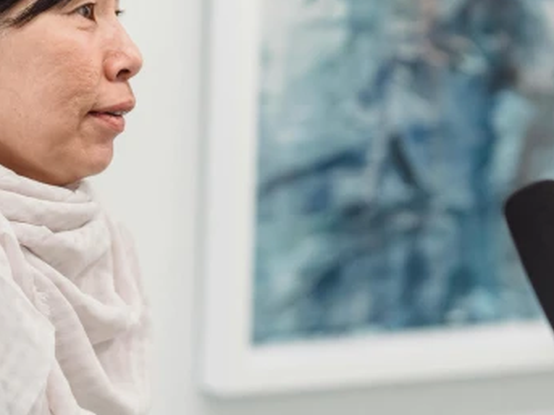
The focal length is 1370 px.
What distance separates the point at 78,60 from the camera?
4.06 feet

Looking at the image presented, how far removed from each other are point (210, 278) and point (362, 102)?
12.7 inches

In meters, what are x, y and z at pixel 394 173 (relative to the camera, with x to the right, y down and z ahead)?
(0.16, -0.05, 1.90)

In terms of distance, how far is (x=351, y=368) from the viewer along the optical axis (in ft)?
6.12

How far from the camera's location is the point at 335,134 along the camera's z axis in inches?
72.7

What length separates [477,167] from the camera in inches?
76.9

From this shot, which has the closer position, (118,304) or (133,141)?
(118,304)

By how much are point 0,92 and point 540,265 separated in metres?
0.50

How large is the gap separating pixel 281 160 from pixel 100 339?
1.94ft

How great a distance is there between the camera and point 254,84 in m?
1.77

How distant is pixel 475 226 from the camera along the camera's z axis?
197cm

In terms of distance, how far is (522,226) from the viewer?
4.00ft

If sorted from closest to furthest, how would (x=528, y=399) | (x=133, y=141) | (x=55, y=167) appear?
(x=55, y=167) → (x=133, y=141) → (x=528, y=399)

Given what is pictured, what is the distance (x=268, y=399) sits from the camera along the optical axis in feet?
6.13

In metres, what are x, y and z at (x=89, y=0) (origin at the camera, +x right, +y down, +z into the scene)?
(-0.17, -0.19, 1.25)

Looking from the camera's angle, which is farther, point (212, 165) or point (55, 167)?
point (212, 165)

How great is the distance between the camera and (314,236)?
1.85 metres

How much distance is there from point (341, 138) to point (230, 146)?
0.58 feet

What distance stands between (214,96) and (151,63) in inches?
3.5

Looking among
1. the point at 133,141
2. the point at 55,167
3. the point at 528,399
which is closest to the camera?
the point at 55,167

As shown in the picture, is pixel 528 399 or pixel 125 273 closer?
pixel 125 273

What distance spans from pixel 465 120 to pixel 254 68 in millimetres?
348

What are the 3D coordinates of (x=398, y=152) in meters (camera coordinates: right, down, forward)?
(0.17, -0.08, 1.90)
